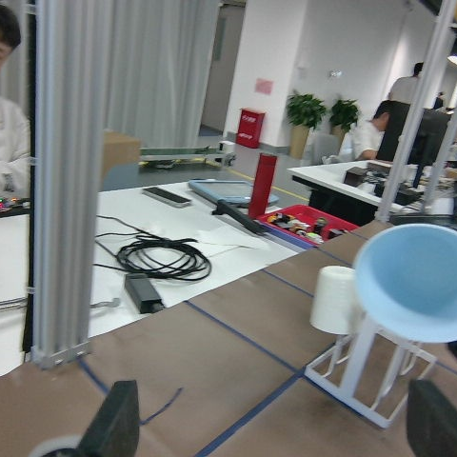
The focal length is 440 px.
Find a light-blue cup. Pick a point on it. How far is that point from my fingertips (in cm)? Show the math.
Where the fingertips would meet: pixel (277, 388), depth ≈ 16.0 cm
Light-blue cup: pixel (427, 283), depth ≈ 34.9 cm
Ahead = object depth - fingertip depth = 34.9 - 16.0 = 18.9 cm
Right of the fingertips ≈ 13.3 cm
Down from the fingertips ≈ -1.6 cm
Straight-line distance = √(ahead² + right² + down²) = √(18.9² + 13.3² + (-1.6)²) = 23.2 cm
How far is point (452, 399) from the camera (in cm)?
68.8
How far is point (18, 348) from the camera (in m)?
0.688
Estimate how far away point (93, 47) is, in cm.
43.9
